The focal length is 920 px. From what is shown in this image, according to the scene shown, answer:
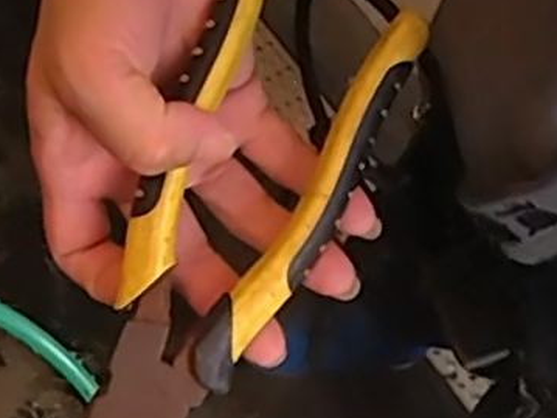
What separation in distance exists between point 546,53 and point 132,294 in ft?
0.44

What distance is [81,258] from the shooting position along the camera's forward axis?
0.982 ft

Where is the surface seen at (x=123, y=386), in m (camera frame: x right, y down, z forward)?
(-0.048, 0.054, 0.278)

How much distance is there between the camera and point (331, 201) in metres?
0.28

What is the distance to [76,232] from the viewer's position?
0.968 feet

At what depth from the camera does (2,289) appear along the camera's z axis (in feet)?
3.95

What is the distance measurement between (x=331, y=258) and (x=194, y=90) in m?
0.07

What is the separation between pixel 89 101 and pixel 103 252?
0.216ft

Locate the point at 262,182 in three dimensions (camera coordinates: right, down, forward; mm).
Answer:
(-5, -9, 300)

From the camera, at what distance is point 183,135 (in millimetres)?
258

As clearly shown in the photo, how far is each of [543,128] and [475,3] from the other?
0.04 metres

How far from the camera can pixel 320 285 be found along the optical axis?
288mm

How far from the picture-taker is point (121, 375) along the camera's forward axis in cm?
27.7

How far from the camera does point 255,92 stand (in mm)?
299

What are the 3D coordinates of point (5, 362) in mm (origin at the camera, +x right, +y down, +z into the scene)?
(-358, 201, 1179)

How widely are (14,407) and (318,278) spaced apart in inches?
37.41

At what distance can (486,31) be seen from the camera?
244mm

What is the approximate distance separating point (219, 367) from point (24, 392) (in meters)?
0.94
